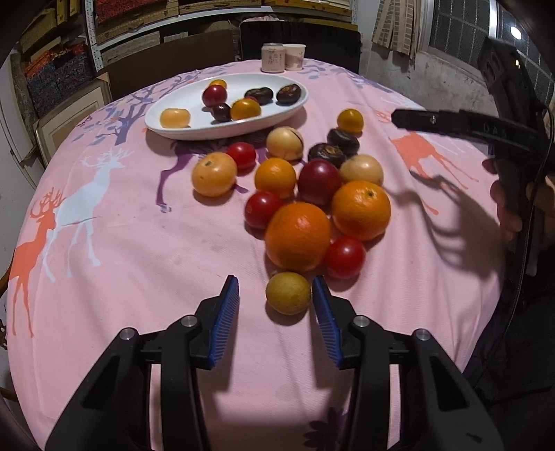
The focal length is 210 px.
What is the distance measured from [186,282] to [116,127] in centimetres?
40.1

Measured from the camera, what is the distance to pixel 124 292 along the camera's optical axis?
12.6 centimetres

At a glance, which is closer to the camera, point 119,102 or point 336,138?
point 336,138

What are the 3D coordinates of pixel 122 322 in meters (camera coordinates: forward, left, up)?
(0.111, 0.106, -0.066)

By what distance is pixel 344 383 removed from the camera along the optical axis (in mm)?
95

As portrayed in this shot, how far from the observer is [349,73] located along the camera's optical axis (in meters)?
0.48

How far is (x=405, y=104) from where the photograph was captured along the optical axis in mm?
358

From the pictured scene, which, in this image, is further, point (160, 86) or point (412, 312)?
point (160, 86)

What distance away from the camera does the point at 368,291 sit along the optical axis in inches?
5.08

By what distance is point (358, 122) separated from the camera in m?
0.24

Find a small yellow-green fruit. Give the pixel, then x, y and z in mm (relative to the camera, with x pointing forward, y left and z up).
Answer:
(288, 293), at (112, -8, -35)

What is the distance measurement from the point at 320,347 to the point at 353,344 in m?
0.06

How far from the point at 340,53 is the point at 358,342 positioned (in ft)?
6.14

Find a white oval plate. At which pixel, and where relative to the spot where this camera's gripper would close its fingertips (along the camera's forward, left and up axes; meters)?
(180, 130), offset (0.072, 0.103, 0.144)

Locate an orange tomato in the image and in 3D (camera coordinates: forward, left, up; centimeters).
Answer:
[245, 108], at (22.4, 3.4, 14.3)

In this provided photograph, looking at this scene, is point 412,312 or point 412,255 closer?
point 412,312

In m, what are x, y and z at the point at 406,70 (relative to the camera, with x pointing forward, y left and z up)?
(1.016, -0.972, 1.167)

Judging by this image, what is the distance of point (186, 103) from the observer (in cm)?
31.5

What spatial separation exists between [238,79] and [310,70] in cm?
27.9

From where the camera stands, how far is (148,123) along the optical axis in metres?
0.23
